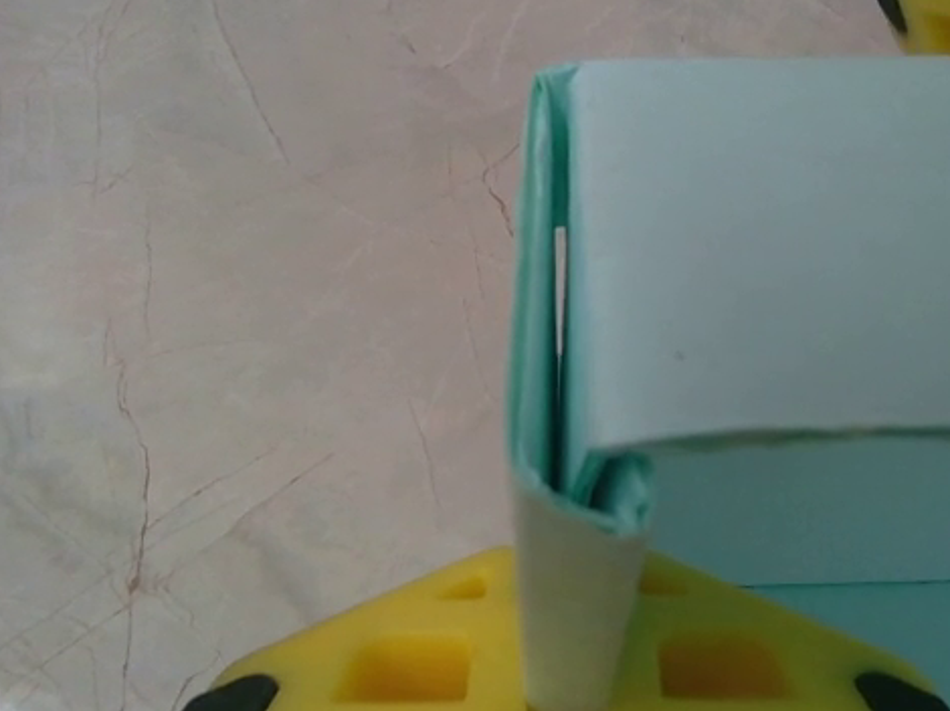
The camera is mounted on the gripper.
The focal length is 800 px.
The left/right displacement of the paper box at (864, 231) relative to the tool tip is 0.8 inches right.
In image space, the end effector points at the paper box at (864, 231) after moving up.
